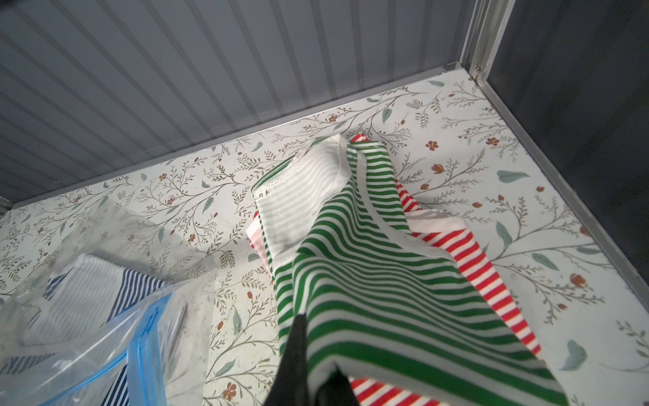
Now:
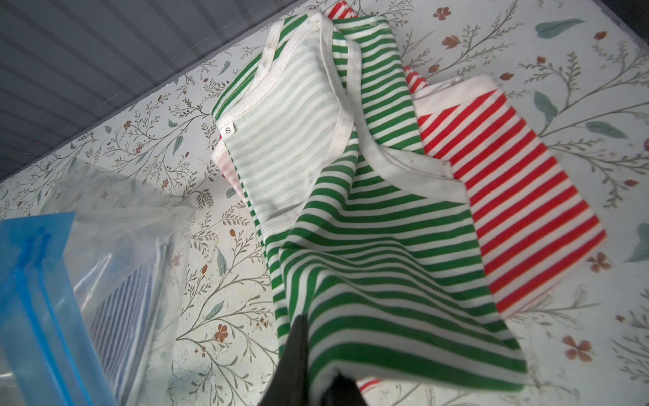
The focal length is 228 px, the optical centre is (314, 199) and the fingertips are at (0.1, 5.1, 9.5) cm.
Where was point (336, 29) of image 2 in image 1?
[350, 144]
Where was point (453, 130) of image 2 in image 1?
[438, 246]
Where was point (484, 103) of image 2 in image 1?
[458, 236]
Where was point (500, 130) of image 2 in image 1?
[468, 258]
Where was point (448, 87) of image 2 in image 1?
[434, 218]
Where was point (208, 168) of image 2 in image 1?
[234, 231]
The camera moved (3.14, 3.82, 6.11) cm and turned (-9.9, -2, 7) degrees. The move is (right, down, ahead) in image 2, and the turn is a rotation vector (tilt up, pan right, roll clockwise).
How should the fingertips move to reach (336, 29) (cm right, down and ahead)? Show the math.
In image 1: (350, 144)
Lens distortion: small, but non-square pixels can throw off triangulation
Depth: about 19.3 cm
Right of the camera: about 1.9 cm
Down from the camera: about -13.4 cm
Offset = (right, down, depth) - fingertips = (1.9, -13.4, 19.3) - (0.1, 5.1, 9.5) = (1.8, -18.5, 9.8) cm
Would closing now pinch that exact spot? no
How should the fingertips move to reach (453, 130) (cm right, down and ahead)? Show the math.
In image 1: (438, 246)
Lens distortion: small, but non-square pixels can throw off triangulation
Depth: about 15.9 cm
Right of the camera: about 9.7 cm
Down from the camera: about -4.5 cm
Offset = (right, down, depth) - fingertips = (9.7, -4.5, 15.9) - (0.1, 5.1, 9.5) = (9.6, -9.6, 6.4) cm
Would closing now pinch that exact spot? no
